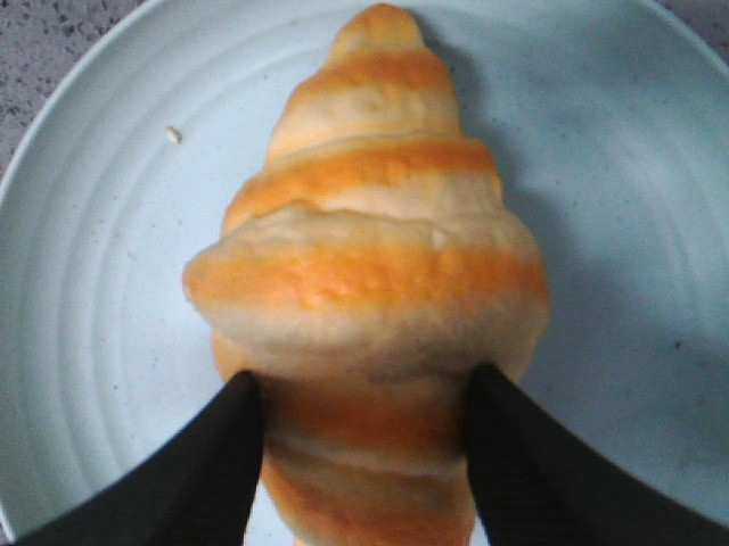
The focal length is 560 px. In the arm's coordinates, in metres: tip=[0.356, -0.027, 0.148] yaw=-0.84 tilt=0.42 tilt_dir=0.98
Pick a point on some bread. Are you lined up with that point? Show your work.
Bread: pixel (369, 284)
Spot straight below the gripper: (372, 412)
Error right in the image: about 0.001 m
Error up in the image: about 0.027 m
Image right, in the arm's axes = (cos(yaw), sin(yaw)) = (cos(-0.84), sin(-0.84)) = (0.667, -0.745)
Image up, in the arm's axes = (-sin(yaw), cos(yaw)) = (0.745, 0.667)
Move = error right * image right + error up * image up = 0.001 * (0.667, -0.745) + 0.027 * (0.745, 0.667) = (0.021, 0.017) m
New position = tip + move = (0.356, -0.027) + (0.021, 0.017) = (0.377, -0.010) m
Distance to move = sqrt(0.021^2 + 0.017^2) = 0.027 m
Lined up (within 0.02 m)? 0.027 >= 0.02, so no
